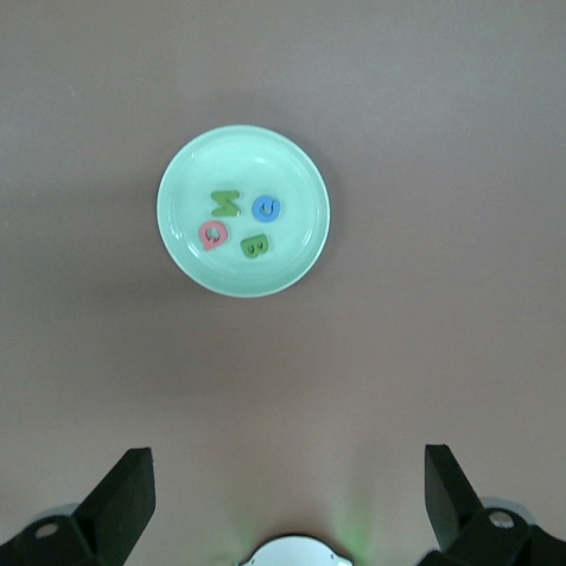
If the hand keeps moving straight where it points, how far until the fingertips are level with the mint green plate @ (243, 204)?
roughly 400 millimeters
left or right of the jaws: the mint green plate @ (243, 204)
left
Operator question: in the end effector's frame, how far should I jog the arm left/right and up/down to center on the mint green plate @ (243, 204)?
left by 76 millimeters, up by 112 millimeters
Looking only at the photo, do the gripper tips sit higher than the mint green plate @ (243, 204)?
no
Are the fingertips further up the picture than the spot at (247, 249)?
no
